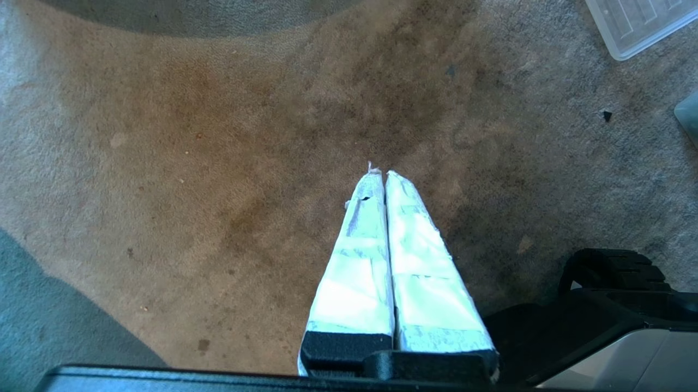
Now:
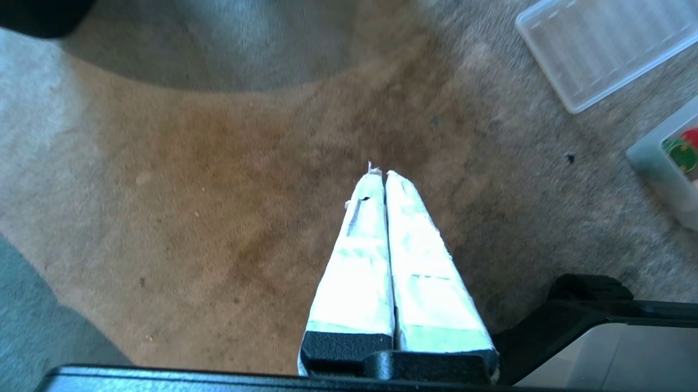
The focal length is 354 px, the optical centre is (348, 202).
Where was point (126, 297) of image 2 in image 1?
[115, 268]
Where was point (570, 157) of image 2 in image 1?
[607, 114]
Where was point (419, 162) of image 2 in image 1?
[431, 121]
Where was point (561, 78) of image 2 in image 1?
[608, 16]
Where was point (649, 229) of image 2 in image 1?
[686, 197]
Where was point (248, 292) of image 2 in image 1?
[243, 262]
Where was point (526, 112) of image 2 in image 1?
[560, 60]
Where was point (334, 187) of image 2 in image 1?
[333, 150]
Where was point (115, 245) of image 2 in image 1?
[97, 214]
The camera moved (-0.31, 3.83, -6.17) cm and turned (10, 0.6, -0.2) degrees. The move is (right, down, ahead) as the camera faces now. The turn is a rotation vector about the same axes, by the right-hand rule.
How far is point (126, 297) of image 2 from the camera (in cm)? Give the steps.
In image 1: (115, 268)
Lens distortion: small
With the camera's turn undone = (115, 268) rotated by (-10, -0.6, 0.2) degrees = (97, 335)
Shift in y = 335 − 297 = 38 px
Pixels from centre = 335 − 202 = 133 px
Depth = (focal length × move down − pixels from centre × move ahead) ÷ shift = (354 × 3.83 − 133 × (-6.17)) ÷ 38 = (1355.82 − (-820.61)) ÷ 38 = 2176.43 ÷ 38 = 57.3 cm
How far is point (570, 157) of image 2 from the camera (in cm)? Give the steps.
In image 1: (607, 114)
Lens distortion: small
With the camera's turn undone = (607, 114) rotated by (-10, -0.6, 0.2) degrees = (595, 179)
Shift in x = 595 − 570 = 25 px
Pixels from centre = 595 − 348 = 247 px
Depth = (focal length × move right − pixels from centre × move ahead) ÷ shift = (354 × (-0.31) − 247 × (-6.17)) ÷ 25 = (-109.74 − (-1523.99)) ÷ 25 = 1414.25 ÷ 25 = 56.6 cm
